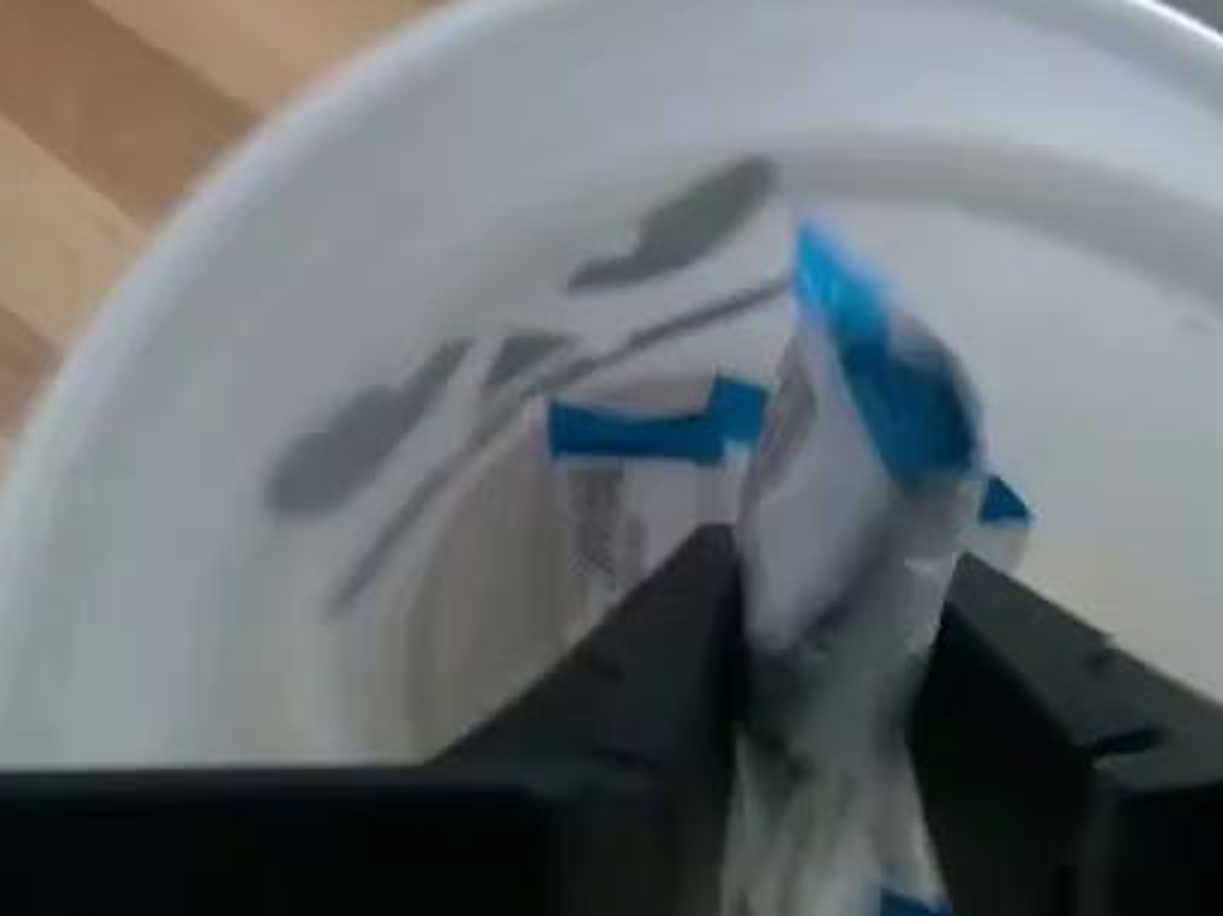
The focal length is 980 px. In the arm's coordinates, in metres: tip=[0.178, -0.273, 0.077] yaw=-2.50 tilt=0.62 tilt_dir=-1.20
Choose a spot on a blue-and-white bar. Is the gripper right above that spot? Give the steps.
Blue-and-white bar: at (848, 503)
Where the gripper would land: (826, 562)
Error right in the image: about -0.009 m (as if seen from straight overhead; perspective puts the point's pixel right of the landing spot)
Error up in the image: about 0.002 m
Image right, in the arm's axes = (cos(yaw), sin(yaw)) = (cos(-2.50), sin(-2.50)) = (-0.801, -0.598)
Image up, in the arm's axes = (-sin(yaw), cos(yaw)) = (0.598, -0.801)
Move = error right * image right + error up * image up = -0.009 * (-0.801, -0.598) + 0.002 * (0.598, -0.801) = (0.008, 0.004) m
Goal = tip + move = (0.178, -0.273) + (0.008, 0.004) = (0.186, -0.269) m
Length of the move = sqrt(0.008^2 + 0.004^2) = 0.009 m
Lined up (within 0.02 m)? 0.009 < 0.02, so yes
